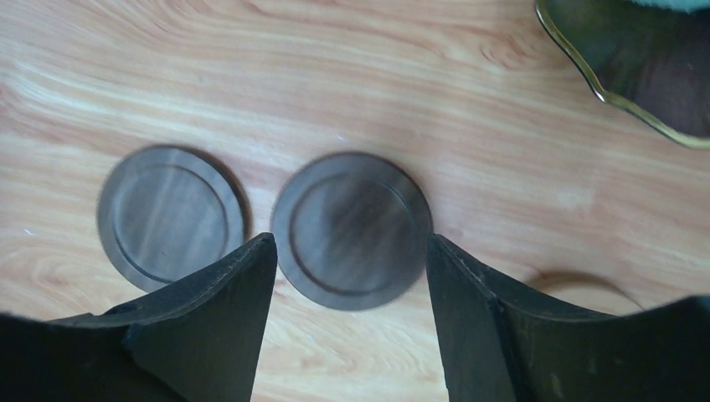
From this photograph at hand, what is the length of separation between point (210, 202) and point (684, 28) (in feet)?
0.818

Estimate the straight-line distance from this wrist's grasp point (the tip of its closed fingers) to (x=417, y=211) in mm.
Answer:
65

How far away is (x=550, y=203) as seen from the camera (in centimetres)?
19.4

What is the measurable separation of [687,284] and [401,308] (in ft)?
0.514

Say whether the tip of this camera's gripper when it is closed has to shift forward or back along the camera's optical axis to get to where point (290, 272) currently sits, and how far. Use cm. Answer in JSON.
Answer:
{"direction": "forward", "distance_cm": 6.0}

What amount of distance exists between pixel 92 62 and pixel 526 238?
0.261 metres

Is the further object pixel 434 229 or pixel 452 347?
pixel 434 229

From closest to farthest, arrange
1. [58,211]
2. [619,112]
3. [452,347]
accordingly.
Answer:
[452,347]
[619,112]
[58,211]

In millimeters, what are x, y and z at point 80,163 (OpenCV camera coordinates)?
(-160, -21, 210)

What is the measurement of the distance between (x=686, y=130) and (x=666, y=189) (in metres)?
0.054

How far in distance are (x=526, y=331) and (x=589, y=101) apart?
6.74 inches

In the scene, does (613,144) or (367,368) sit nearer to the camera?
(613,144)

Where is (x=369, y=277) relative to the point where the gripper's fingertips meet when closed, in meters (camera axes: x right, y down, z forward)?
(0.016, 0.027, 0.057)

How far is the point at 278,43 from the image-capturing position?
19.2 centimetres

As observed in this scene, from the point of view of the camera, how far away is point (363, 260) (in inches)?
8.07

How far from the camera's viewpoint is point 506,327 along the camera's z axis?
0.231ft

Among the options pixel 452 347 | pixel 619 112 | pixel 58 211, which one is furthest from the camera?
pixel 58 211

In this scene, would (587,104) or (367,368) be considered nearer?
(587,104)

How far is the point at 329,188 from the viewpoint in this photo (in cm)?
20.0

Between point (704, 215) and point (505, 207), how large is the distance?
10.4 cm

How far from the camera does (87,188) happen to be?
0.212 meters

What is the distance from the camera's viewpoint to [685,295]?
7.73 inches

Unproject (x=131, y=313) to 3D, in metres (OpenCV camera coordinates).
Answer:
(-0.043, 0.022, 0.070)

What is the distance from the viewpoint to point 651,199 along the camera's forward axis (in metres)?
0.190

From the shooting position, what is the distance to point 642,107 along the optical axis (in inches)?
5.87

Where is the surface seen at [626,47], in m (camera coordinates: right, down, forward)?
(0.122, -0.067, 0.158)

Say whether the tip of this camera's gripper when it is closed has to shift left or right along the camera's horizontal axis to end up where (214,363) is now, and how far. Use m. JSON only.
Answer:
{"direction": "left", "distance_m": 0.027}
